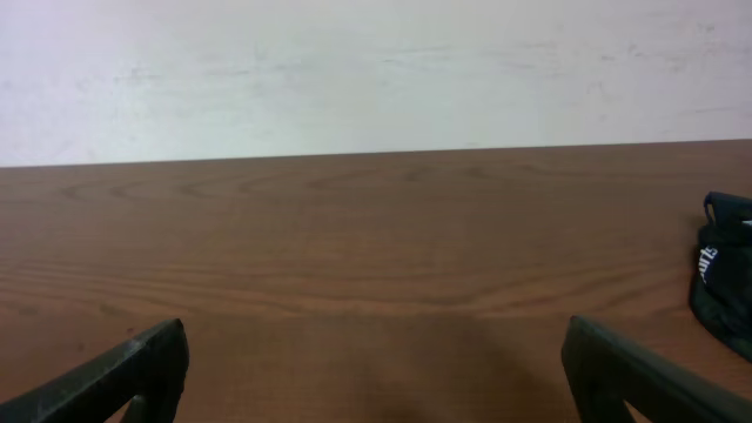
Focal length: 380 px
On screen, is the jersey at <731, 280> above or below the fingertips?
The jersey at <731, 280> appears above the fingertips in the image.
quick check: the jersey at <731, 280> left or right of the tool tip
Pretty sure it's right.
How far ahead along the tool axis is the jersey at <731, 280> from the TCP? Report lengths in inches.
6.7 in ahead.
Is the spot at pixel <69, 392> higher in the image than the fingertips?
No.
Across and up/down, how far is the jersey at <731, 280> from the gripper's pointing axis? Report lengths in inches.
Move the gripper 10.7 in right and 3.8 in down.
